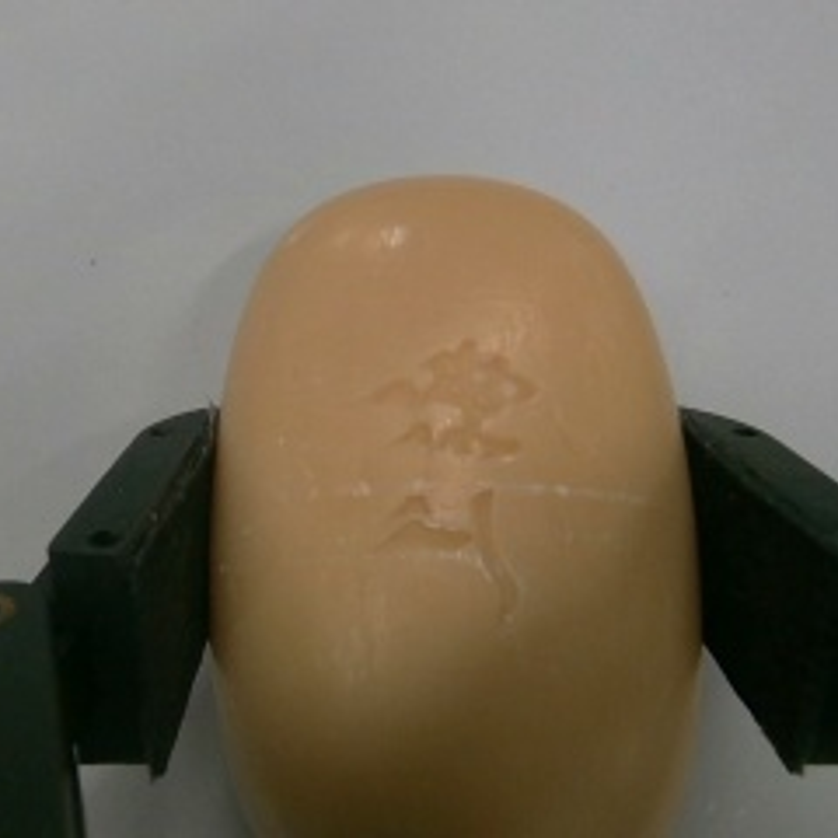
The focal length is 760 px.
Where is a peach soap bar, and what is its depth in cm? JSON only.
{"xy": [459, 637], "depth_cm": 7.1}
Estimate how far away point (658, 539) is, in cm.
7.9
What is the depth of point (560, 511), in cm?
7.6
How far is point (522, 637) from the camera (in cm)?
7.2
